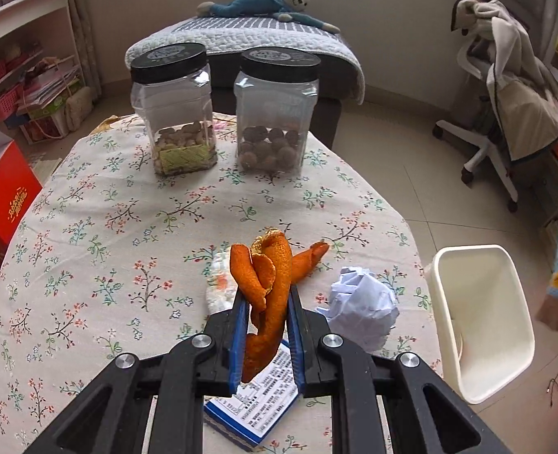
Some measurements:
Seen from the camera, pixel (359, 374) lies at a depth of 6.0 cm.
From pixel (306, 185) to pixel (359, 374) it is 28.7 cm.
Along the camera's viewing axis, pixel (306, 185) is 33.0 cm out.
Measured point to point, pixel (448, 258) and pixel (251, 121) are 32.9 cm apart.
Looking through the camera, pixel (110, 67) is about 86.7 cm away.
